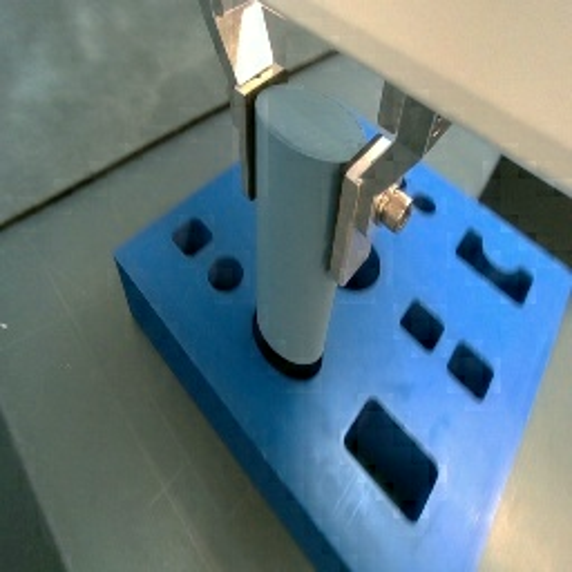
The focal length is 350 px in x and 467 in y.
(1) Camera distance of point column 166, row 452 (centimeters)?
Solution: Approximately 21.2 centimeters.
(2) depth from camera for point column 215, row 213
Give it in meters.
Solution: Approximately 0.245 meters.
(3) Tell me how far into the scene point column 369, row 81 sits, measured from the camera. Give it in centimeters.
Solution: Approximately 45.2 centimeters.
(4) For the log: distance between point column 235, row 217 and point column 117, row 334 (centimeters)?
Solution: Approximately 10.4 centimeters.
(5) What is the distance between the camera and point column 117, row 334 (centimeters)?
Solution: Approximately 24.7 centimeters.
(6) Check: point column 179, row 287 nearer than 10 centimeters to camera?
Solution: No.
